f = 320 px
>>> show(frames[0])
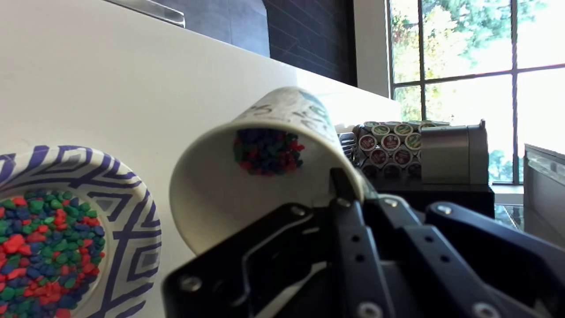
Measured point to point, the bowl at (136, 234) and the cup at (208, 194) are 13 centimetres apart.
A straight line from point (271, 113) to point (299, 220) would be 6 centimetres long.
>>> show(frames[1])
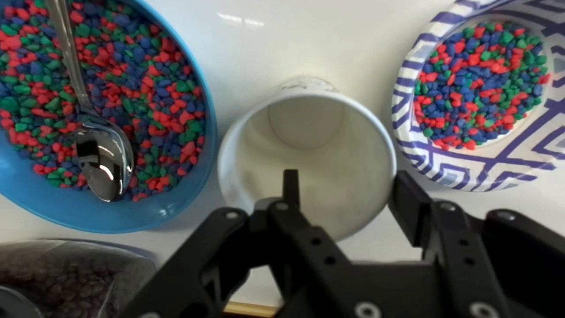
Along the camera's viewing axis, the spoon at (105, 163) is 23 centimetres out.
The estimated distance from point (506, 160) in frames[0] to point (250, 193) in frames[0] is 441 centimetres.
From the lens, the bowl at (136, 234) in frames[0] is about 27 centimetres away.
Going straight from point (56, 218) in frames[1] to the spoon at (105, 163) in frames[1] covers 6 centimetres.
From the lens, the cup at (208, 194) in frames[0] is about 18 centimetres away.
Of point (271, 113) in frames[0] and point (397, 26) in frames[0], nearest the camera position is point (271, 113) in frames[0].
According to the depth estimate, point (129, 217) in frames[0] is 27 centimetres from the camera.
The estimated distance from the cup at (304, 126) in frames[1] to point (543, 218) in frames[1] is 25 centimetres.
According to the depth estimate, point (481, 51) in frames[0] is 371 centimetres from the camera.
